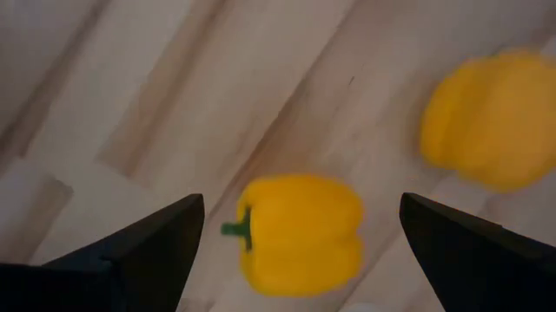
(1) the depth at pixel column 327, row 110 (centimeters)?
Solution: 21.6 centimeters.
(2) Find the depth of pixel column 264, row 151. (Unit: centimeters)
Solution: 21.8 centimeters.
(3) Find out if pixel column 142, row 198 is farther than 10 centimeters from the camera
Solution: Yes.
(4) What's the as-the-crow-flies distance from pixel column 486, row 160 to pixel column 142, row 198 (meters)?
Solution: 0.239 meters.
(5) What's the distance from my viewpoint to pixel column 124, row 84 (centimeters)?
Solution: 20.3 centimeters.
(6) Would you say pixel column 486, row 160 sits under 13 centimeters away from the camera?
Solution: No.
